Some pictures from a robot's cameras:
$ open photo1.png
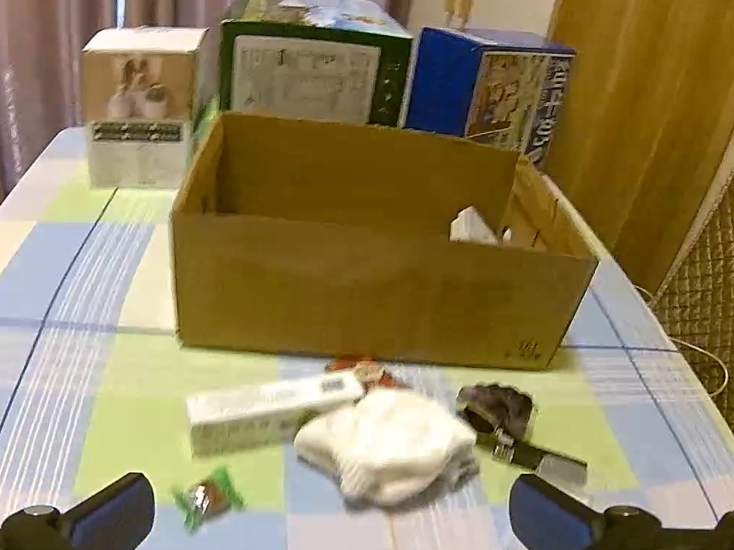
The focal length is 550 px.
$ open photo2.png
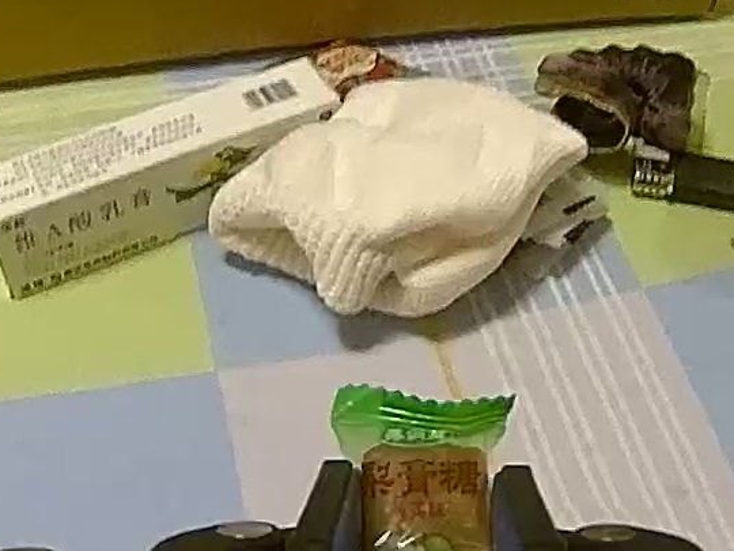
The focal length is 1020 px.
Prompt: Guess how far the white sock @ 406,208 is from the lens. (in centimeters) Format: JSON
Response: {"result_cm": 30.0}

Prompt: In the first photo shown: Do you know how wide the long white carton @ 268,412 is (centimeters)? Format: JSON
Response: {"result_cm": 4.4}

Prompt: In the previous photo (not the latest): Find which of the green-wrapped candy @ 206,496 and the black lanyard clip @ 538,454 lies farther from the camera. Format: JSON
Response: {"result": "black lanyard clip"}

